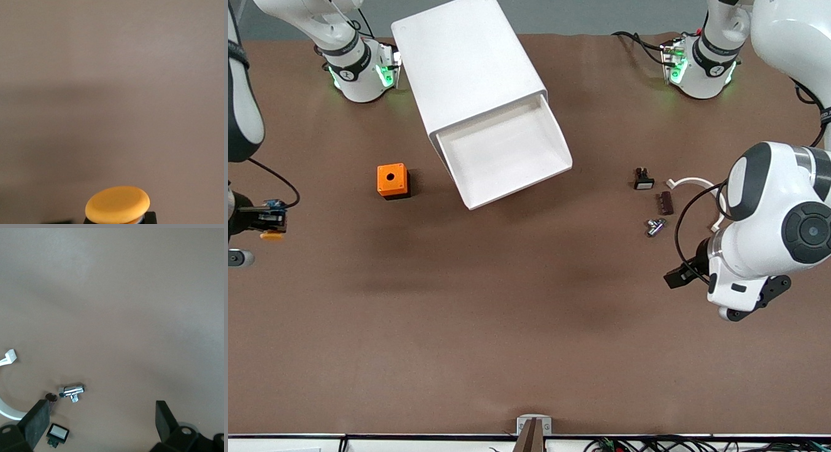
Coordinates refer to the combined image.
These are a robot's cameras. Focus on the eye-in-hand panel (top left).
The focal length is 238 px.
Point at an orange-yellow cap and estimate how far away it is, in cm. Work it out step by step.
Pixel: (117, 204)
Edges: (85, 207), (148, 207)
Span in the image = 148 - 85 = 63 px
Real span ≈ 3.7 cm
Distance = focal length · real span / span in the image = 238 · 3.7 / 63 = 14.0 cm
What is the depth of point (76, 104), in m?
0.41
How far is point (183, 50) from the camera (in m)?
0.39
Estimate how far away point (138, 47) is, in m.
0.39
